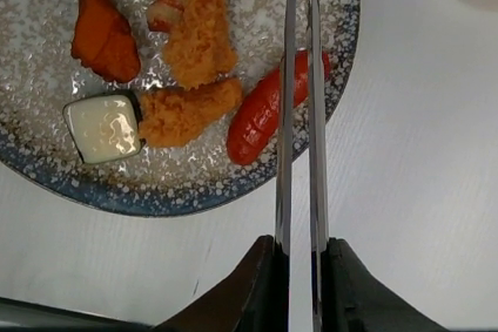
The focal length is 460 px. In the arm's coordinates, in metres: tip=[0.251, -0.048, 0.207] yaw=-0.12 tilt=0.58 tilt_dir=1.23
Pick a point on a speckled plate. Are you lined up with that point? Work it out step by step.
Speckled plate: at (6, 70)
Going straight down, the gripper lands at: (271, 139)
Error right in the picture ≈ -0.170 m
Error up in the picture ≈ 0.047 m
Picture right, in the arm's axes = (cos(yaw), sin(yaw)) = (cos(-0.12), sin(-0.12)) = (0.993, -0.120)
Picture up, in the arm's axes = (-sin(yaw), cos(yaw)) = (0.120, 0.993)
Move = error right × picture right + error up × picture up = -0.170 × (0.993, -0.120) + 0.047 × (0.120, 0.993) = (-0.163, 0.067) m
New position = tip + move = (0.251, -0.048) + (-0.163, 0.067) = (0.088, 0.019) m
Length of the move = √((-0.163)² + 0.067²) = 0.176 m
Lined up (within 0.02 m)? 0.176 ≥ 0.02, so no
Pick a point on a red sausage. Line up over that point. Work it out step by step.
Red sausage: at (254, 126)
Going straight down, the gripper lands at: (271, 139)
Error right in the picture ≈ -0.013 m
Error up in the picture ≈ 0.014 m
Picture right, in the arm's axes = (cos(yaw), sin(yaw)) = (cos(-0.12), sin(-0.12)) = (0.993, -0.120)
Picture up, in the arm's axes = (-sin(yaw), cos(yaw)) = (0.120, 0.993)
Move = error right × picture right + error up × picture up = -0.013 × (0.993, -0.120) + 0.014 × (0.120, 0.993) = (-0.011, 0.015) m
New position = tip + move = (0.251, -0.048) + (-0.011, 0.015) = (0.240, -0.033) m
Length of the move = √((-0.011)² + 0.015²) = 0.019 m
Already lined up (within 0.02 m)? 0.019 < 0.02, so yes
